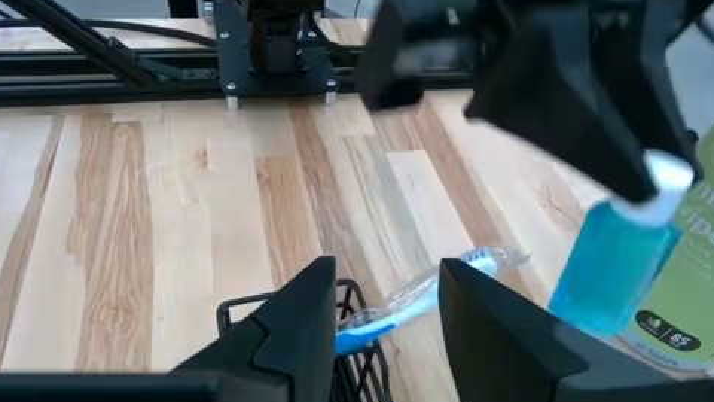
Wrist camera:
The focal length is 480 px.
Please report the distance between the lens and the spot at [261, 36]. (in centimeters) Approx. 49.0 cm.
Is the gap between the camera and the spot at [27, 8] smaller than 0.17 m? Nope.
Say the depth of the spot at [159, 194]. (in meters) Approx. 0.413 m.
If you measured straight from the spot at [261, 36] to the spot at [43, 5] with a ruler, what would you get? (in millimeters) Approx. 194 mm.
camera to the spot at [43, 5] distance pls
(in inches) Approx. 16.0 in.
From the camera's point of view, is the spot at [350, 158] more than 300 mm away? Yep.
